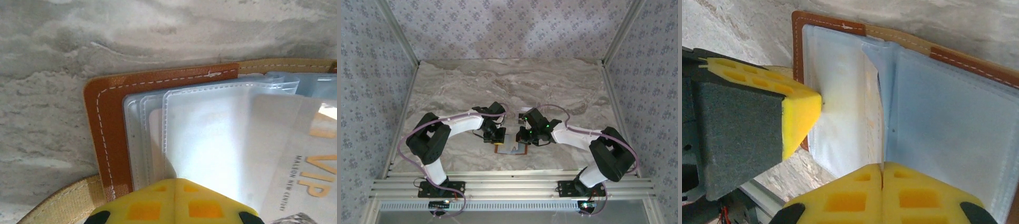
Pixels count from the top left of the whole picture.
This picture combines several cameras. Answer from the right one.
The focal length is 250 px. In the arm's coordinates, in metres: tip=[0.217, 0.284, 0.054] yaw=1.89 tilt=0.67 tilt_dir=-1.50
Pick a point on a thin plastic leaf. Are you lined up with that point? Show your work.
Thin plastic leaf: pixel (878, 100)
Going straight down, the gripper lands at: (919, 143)
Offset right in the picture ≈ -0.023 m
Offset up in the picture ≈ 0.017 m
Picture right, in the arm's axes = (cos(yaw), sin(yaw)) = (cos(1.89), sin(1.89)) = (-0.314, 0.949)
Picture up, in the arm's axes = (-sin(yaw), cos(yaw)) = (-0.949, -0.314)
Move = offset right × picture right + offset up × picture up = -0.023 × (-0.314, 0.949) + 0.017 × (-0.949, -0.314) = (-0.009, -0.027) m
New position = tip + move = (0.217, 0.284) + (-0.009, -0.027) = (0.208, 0.257) m
Length of the move = √((-0.009)² + (-0.027)²) = 0.028 m
Lined up (within 0.02 m)? 0.028 ≥ 0.02, so no
